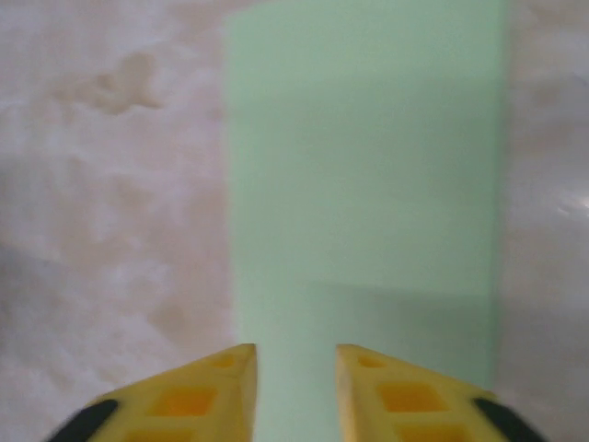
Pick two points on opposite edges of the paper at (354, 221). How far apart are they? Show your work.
True size ≈ 9.8 cm
Edges: (230, 221), (496, 221)
Size in pixels = 496 - 230 = 266 px
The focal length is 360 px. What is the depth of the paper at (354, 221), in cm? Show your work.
Distance from the camera = focal length · true size / size in pixels = 360 · 9.8 / 266 = 13.3 cm
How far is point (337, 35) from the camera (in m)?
0.12
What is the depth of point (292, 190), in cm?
13.8
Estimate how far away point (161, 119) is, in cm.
16.4
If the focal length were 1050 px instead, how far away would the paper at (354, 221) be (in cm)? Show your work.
Distance from the camera = focal length · true size / size in pixels = 1050 · 9.8 / 266 = 38.7 cm
